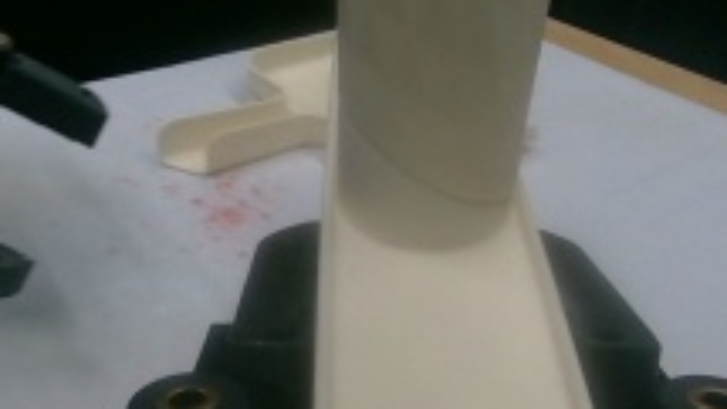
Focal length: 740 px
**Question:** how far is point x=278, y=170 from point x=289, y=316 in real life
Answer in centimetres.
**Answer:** Close to 31.0 cm.

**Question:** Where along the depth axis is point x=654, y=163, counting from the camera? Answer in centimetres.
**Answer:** Estimated at 42.2 cm.

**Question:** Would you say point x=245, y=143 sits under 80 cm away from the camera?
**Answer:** Yes

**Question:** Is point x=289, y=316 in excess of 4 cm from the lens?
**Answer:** Yes

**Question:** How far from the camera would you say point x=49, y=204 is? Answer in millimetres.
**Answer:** I'd say 355 mm.

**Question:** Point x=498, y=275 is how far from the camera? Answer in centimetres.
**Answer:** Estimated at 8.9 cm.

